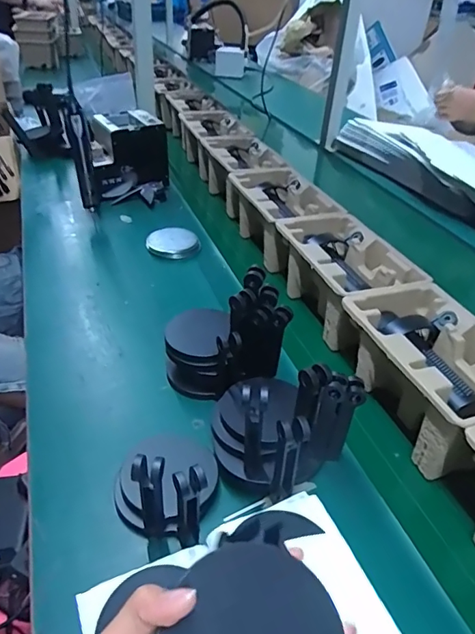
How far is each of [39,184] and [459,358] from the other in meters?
0.997

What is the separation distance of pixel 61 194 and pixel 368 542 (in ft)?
3.171

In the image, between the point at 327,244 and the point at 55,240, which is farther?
the point at 55,240

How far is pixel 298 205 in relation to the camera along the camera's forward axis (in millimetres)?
912

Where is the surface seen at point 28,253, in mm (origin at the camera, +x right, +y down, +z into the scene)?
(-399, -121, 892)

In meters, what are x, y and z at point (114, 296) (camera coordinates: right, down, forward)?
(-0.203, -0.033, 0.772)

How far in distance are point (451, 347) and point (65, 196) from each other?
878 mm

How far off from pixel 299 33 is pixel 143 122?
1633mm

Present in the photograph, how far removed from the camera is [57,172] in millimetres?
1154

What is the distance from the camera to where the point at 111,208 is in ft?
3.361

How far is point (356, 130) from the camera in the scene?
1429 millimetres

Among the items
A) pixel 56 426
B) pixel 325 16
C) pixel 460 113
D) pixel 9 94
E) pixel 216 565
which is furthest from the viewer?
pixel 325 16

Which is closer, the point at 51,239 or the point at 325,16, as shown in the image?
the point at 51,239

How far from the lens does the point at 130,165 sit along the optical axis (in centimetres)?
106.1

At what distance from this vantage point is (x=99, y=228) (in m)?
0.947

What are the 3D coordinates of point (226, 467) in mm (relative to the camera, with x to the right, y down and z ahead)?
(-12, 156, 485)

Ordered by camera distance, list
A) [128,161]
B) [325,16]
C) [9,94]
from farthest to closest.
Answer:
1. [325,16]
2. [9,94]
3. [128,161]

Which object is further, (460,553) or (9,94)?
(9,94)

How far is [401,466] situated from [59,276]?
0.609 meters

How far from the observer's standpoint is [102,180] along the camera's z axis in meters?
1.026

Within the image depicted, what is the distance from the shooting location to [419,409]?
0.554 metres

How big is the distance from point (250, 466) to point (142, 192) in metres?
0.755

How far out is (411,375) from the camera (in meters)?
0.504
